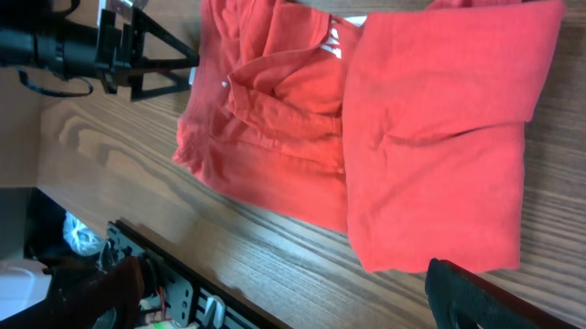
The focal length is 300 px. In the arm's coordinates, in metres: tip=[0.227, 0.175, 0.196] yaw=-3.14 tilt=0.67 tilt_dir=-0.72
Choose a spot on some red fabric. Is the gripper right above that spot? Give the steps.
Red fabric: at (432, 74)
Where the gripper would land: (399, 205)
Gap right in the image ≈ 0.025 m
Gap up in the image ≈ 0.102 m
Image right, in the arm's axes = (cos(yaw), sin(yaw)) = (cos(-3.14), sin(-3.14)) = (-1.000, -0.002)
Image up, in the arm's axes = (-sin(yaw), cos(yaw)) = (0.002, -1.000)
Move = gap right × image right + gap up × image up = 0.025 × (-1.000, -0.002) + 0.102 × (0.002, -1.000) = (-0.025, -0.102) m
Goal = tip + move = (0.227, 0.175) + (-0.025, -0.102) = (0.202, 0.073) m
Length of the move = √((-0.025)² + (-0.102)²) = 0.105 m
Lined up (within 0.02 m)? 0.105 ≥ 0.02, so no
